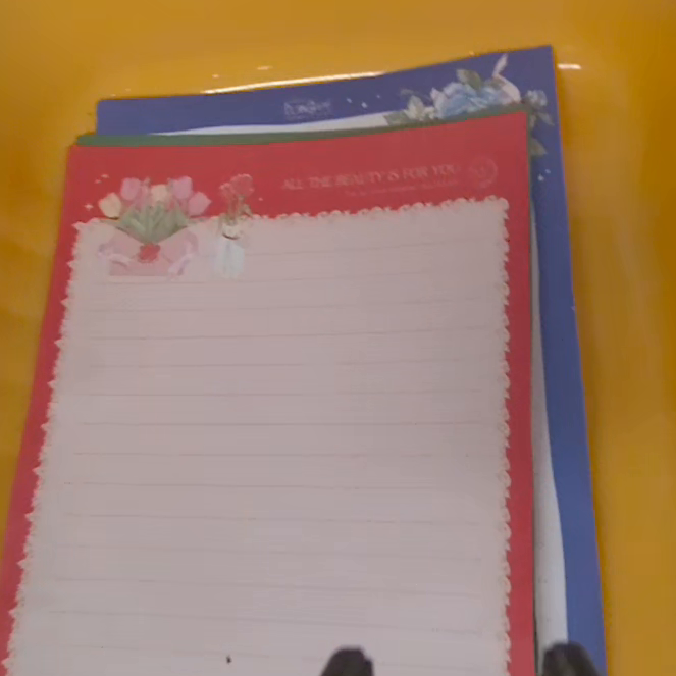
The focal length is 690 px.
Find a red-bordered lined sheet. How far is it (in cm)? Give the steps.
Location: (272, 499)
Edge pixels: (10, 515), (530, 515)
Size in the image = 530 - 10 = 520 px
Real size ≈ 16.6 cm
Distance = focal length * real size / size in the image = 690 * 16.6 / 520 = 22.0 cm
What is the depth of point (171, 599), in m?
0.209
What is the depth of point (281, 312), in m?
0.228
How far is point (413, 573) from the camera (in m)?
0.200
